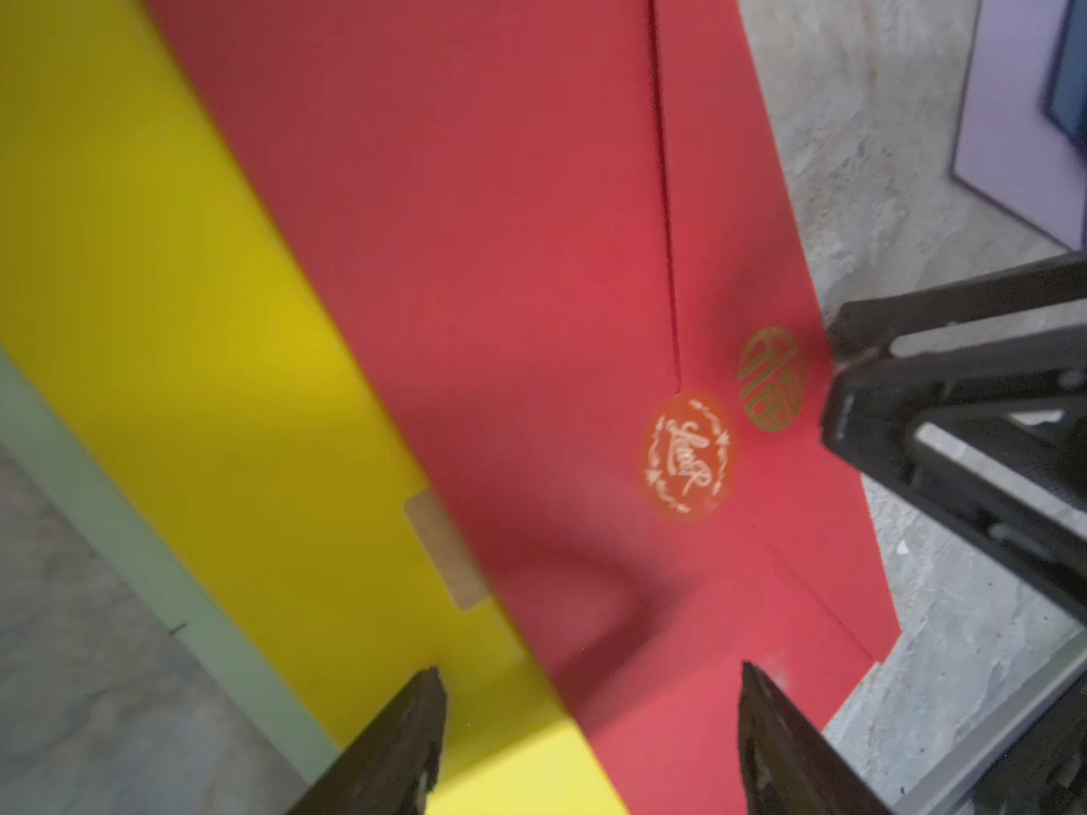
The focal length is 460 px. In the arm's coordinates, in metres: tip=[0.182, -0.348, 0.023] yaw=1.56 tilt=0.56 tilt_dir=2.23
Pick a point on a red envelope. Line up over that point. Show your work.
Red envelope: pixel (511, 161)
Where the gripper would land: (565, 640)
Gap right in the picture ≈ -0.011 m
Gap up in the picture ≈ 0.098 m
Picture right, in the arm's axes = (cos(yaw), sin(yaw)) = (cos(1.56), sin(1.56)) = (0.011, 1.000)
Picture up, in the arm's axes = (-sin(yaw), cos(yaw)) = (-1.000, 0.011)
Move = gap right × picture right + gap up × picture up = -0.011 × (0.011, 1.000) + 0.098 × (-1.000, 0.011) = (-0.098, -0.010) m
Goal = tip + move = (0.182, -0.348) + (-0.098, -0.010) = (0.084, -0.358) m
Length of the move = √((-0.098)² + (-0.010)²) = 0.099 m
Lined up before the move (within 0.02 m)? 0.099 ≥ 0.02, so no
